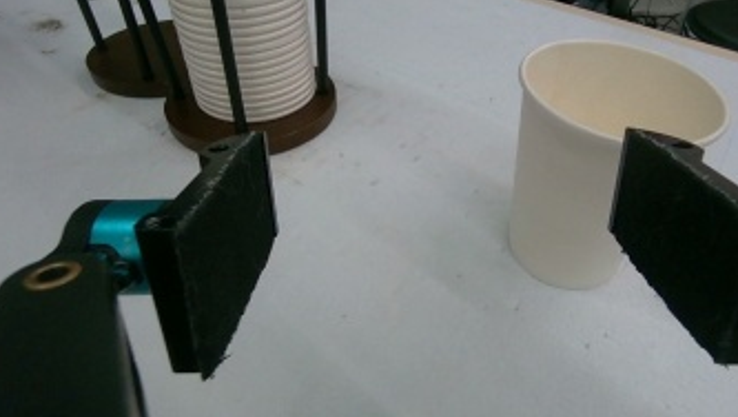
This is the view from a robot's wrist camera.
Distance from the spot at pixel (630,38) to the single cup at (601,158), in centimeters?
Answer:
Around 32cm.
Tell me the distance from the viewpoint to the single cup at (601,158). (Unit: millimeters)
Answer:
The single cup at (601,158) sits about 155mm away.
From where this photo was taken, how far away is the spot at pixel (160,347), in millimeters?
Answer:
Close to 199mm.
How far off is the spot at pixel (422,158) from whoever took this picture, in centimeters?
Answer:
That's 28cm.
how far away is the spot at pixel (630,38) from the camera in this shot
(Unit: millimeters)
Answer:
Roughly 402mm from the viewpoint.
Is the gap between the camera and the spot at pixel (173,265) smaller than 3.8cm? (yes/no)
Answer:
No
